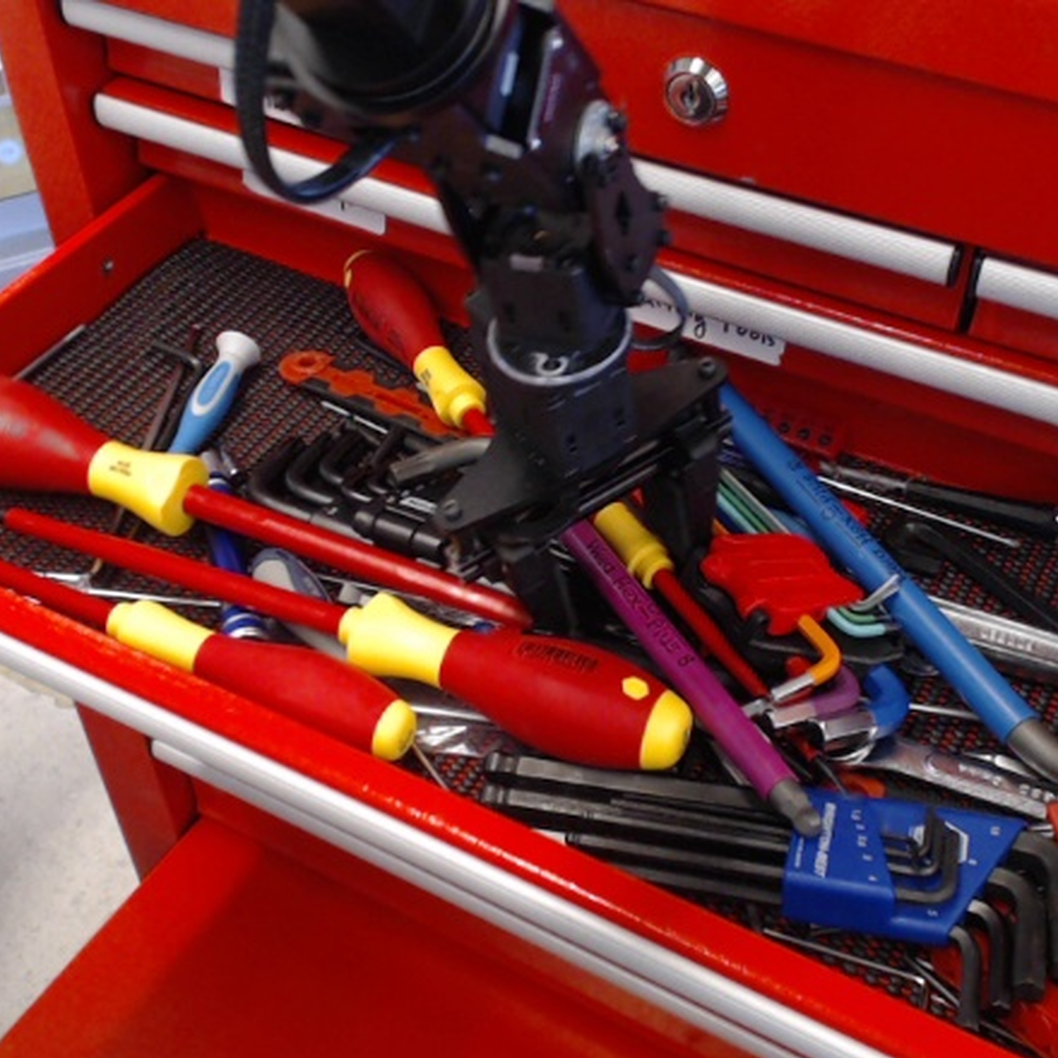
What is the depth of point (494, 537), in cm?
43.4
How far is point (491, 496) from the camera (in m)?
0.428
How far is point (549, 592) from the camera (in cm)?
45.2
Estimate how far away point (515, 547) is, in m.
0.434
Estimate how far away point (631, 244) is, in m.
0.375
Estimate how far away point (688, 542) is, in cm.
48.1
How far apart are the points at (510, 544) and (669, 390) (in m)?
0.068
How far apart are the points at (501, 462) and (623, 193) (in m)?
0.101
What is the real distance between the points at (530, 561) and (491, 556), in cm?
1.2
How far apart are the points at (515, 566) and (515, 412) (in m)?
0.045
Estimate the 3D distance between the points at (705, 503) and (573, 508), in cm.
4.7
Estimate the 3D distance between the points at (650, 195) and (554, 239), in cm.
3.0
